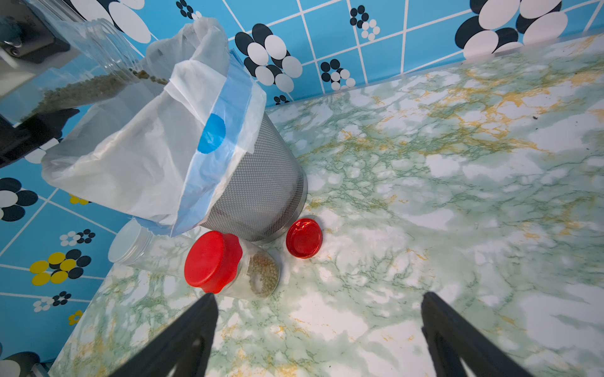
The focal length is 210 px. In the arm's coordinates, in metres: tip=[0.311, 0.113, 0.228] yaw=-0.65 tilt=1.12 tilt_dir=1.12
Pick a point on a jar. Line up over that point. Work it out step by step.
Jar: pixel (229, 267)
Spot straight below the gripper: (382, 331)
Error right in the image ≈ -0.159 m
Error up in the image ≈ 0.059 m
Image right, in the arm's axes = (cos(yaw), sin(yaw)) = (cos(-0.65), sin(-0.65)) = (0.796, -0.605)
Image up, in the arm's axes = (-sin(yaw), cos(yaw)) = (0.605, 0.796)
Move = error right * image right + error up * image up = -0.159 * (0.796, -0.605) + 0.059 * (0.605, 0.796) = (-0.091, 0.143) m
New position = tip + move = (0.311, 0.113) + (-0.091, 0.143) = (0.220, 0.256) m
Distance to move = sqrt((-0.091)^2 + 0.143^2) = 0.169 m
Already lined up (within 0.02 m)? 0.169 >= 0.02, so no
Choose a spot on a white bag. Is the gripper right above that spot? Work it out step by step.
White bag: pixel (143, 157)
Spot straight below the gripper: (382, 331)
Error right in the image ≈ -0.156 m
Error up in the image ≈ 0.113 m
Image right, in the arm's axes = (cos(yaw), sin(yaw)) = (cos(-0.65), sin(-0.65)) = (0.796, -0.605)
Image up, in the arm's axes = (-sin(yaw), cos(yaw)) = (0.605, 0.796)
Move = error right * image right + error up * image up = -0.156 * (0.796, -0.605) + 0.113 * (0.605, 0.796) = (-0.056, 0.184) m
New position = tip + move = (0.311, 0.113) + (-0.056, 0.184) = (0.255, 0.297) m
Distance to move = sqrt((-0.056)^2 + 0.184^2) = 0.192 m
Lined up (within 0.02 m)? 0.192 >= 0.02, so no
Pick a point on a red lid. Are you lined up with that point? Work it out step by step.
Red lid: pixel (215, 254)
Spot straight below the gripper: (382, 331)
Error right in the image ≈ -0.172 m
Error up in the image ≈ 0.070 m
Image right, in the arm's axes = (cos(yaw), sin(yaw)) = (cos(-0.65), sin(-0.65)) = (0.796, -0.605)
Image up, in the arm's axes = (-sin(yaw), cos(yaw)) = (0.605, 0.796)
Move = error right * image right + error up * image up = -0.172 * (0.796, -0.605) + 0.070 * (0.605, 0.796) = (-0.095, 0.160) m
New position = tip + move = (0.311, 0.113) + (-0.095, 0.160) = (0.216, 0.273) m
Distance to move = sqrt((-0.095)^2 + 0.160^2) = 0.186 m
Lined up (within 0.02 m)? 0.186 >= 0.02, so no
